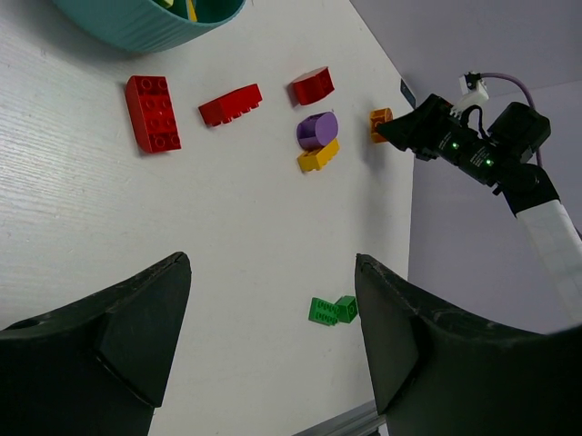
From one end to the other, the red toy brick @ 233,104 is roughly 69 millimeters.
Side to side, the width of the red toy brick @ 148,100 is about 35 millimeters.
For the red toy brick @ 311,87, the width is 52 millimeters.
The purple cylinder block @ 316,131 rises 32 millimeters from the tabletop.
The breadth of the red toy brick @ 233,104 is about 25 millimeters.
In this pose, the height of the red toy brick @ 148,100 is 22 millimeters.
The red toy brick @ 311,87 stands 42 millimeters high.
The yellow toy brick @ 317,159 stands 31 millimeters high.
